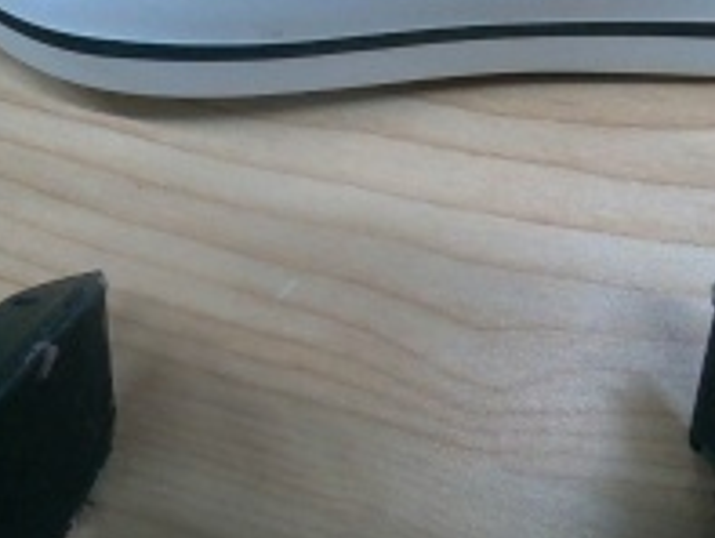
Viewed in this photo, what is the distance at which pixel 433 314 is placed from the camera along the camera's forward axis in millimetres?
112

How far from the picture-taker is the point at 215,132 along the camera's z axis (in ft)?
0.415

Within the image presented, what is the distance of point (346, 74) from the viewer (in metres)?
0.116

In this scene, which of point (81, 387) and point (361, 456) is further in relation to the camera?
point (361, 456)

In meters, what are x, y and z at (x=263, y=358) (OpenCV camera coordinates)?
(-0.013, 0.012, 0.108)

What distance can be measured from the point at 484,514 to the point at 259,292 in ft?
0.141

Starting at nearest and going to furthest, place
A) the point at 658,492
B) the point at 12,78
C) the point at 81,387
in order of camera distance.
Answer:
the point at 81,387 → the point at 658,492 → the point at 12,78

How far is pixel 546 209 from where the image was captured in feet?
0.398

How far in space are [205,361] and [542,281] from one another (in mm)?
49

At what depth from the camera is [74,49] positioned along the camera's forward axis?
0.345 ft

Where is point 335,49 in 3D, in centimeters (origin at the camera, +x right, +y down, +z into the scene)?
(-0.3, -3.0, 11.0)

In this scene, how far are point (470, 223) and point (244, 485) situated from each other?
5.0 cm

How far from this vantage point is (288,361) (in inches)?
4.24

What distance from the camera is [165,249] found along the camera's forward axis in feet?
0.380

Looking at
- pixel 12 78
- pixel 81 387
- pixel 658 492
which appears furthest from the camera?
pixel 12 78

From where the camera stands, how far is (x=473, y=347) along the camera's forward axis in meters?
0.110

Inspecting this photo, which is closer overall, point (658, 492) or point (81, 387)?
point (81, 387)

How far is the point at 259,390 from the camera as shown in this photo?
0.106 m

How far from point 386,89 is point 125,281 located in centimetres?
5.3

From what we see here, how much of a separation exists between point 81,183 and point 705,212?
9.6cm

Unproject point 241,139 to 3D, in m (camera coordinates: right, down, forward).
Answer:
(-0.019, -0.020, 0.126)
